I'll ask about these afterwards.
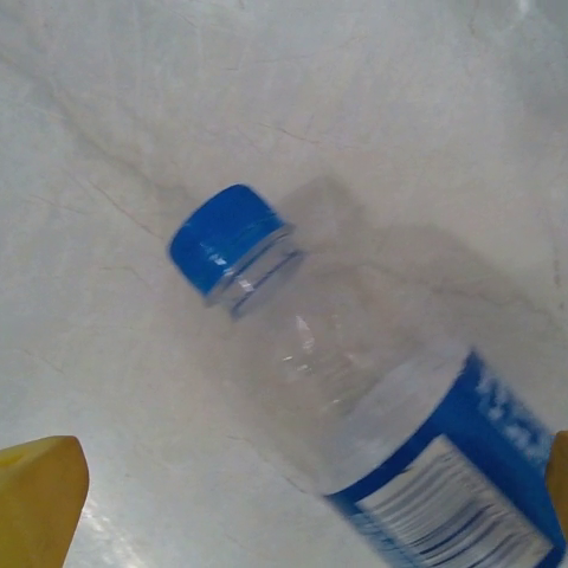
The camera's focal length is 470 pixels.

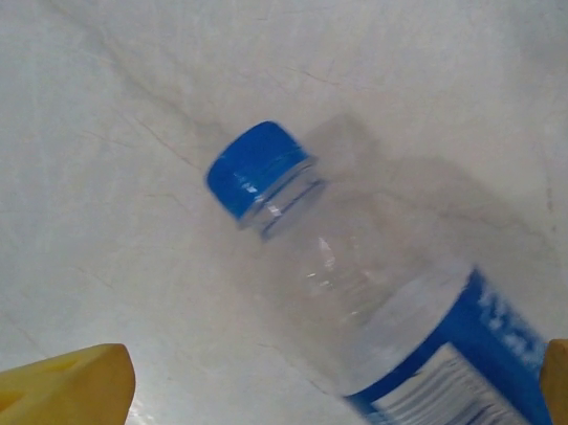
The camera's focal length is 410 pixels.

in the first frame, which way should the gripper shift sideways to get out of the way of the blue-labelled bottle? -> left
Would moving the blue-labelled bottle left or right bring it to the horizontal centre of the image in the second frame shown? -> left
